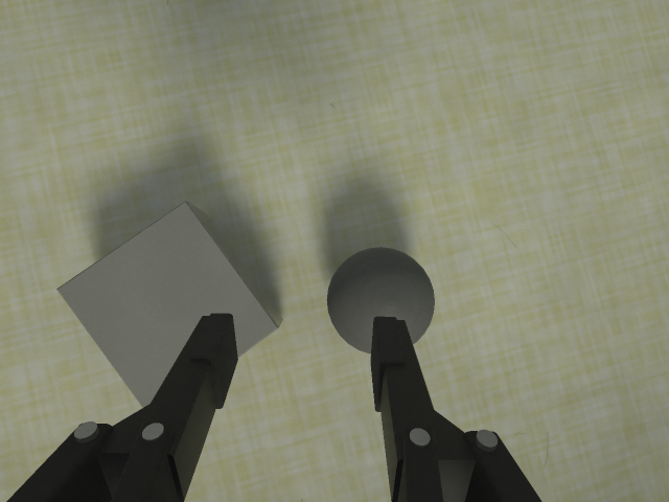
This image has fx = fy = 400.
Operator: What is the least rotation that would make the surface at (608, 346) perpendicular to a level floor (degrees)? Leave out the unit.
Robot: 90
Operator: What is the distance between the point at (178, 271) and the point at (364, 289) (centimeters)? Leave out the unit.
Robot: 9
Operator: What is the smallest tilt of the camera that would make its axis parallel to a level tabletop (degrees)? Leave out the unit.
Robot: 84
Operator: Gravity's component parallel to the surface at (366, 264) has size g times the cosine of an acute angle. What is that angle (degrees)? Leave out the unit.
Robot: 40
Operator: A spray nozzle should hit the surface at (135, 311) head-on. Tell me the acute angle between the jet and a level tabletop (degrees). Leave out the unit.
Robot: 90
